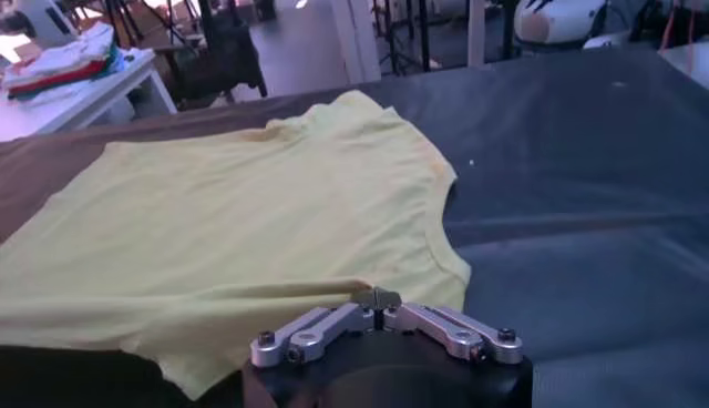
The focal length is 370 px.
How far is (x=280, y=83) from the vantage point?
298.5 cm

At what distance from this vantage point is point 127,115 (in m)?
2.703

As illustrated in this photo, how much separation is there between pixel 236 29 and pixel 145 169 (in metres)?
1.658

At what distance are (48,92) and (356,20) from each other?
3.013ft

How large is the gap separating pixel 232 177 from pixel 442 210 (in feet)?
0.969

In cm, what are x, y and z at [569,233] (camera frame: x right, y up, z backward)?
(19.5, -2.1, -33.0)

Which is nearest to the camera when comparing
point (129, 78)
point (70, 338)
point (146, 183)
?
point (70, 338)

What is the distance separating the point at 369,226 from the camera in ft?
1.254

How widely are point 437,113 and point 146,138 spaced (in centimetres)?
52.1

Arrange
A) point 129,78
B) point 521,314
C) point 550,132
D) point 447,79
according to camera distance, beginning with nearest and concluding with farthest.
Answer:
1. point 521,314
2. point 550,132
3. point 447,79
4. point 129,78

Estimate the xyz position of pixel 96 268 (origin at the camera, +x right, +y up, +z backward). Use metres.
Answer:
(-0.298, -0.068, -0.415)

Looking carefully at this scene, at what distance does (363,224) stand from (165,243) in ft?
0.776

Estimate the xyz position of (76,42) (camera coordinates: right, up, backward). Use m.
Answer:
(-0.850, 0.508, -1.097)

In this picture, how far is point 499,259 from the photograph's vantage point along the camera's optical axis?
0.324 metres

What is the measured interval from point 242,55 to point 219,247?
1.880 metres

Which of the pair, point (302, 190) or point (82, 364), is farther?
point (302, 190)

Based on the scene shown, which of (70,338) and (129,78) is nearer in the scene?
(70,338)

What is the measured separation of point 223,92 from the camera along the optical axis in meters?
2.040

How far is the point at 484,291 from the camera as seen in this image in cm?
30.3

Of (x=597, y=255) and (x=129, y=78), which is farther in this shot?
(x=129, y=78)

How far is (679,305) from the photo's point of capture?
264mm

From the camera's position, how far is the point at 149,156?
593 mm

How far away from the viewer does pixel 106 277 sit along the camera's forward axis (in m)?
0.401
